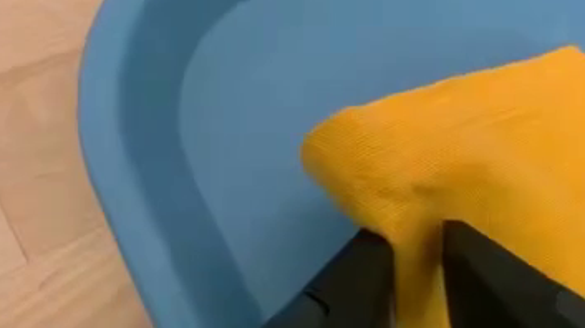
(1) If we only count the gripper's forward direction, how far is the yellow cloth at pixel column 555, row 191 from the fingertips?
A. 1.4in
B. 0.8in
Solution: B. 0.8in
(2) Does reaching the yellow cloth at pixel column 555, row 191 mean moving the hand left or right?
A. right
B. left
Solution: A. right
